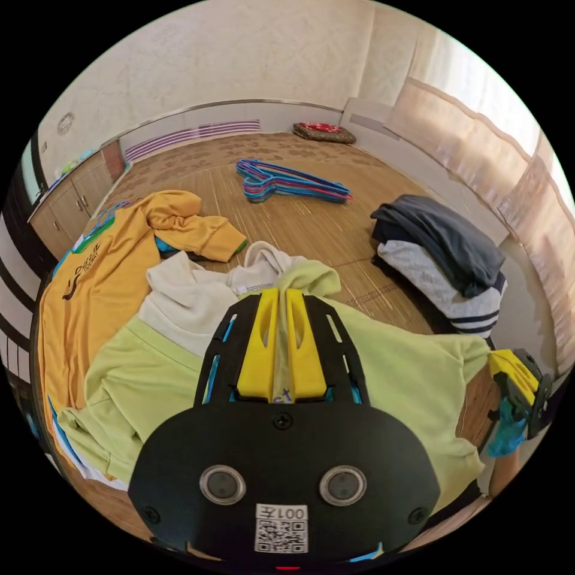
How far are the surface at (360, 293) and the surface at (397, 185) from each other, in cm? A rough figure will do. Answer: about 104 centimetres
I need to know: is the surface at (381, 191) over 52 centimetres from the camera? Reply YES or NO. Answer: YES
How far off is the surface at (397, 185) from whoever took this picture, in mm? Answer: about 867 millimetres
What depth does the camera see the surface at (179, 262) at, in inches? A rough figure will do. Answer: about 10 inches
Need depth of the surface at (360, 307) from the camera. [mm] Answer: about 343 millimetres
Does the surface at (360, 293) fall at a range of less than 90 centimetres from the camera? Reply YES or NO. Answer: YES
